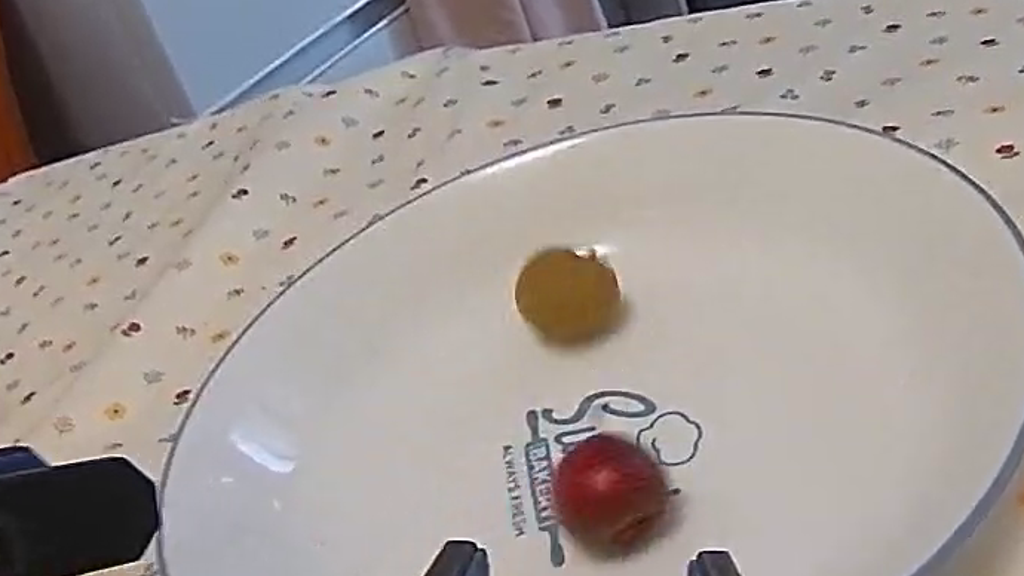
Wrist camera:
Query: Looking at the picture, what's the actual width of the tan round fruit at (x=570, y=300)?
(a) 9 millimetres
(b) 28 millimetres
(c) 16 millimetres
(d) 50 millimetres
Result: b
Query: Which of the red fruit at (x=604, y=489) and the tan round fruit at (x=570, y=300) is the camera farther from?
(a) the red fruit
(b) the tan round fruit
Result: b
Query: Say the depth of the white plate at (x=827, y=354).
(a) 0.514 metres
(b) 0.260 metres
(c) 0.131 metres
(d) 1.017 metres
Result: b
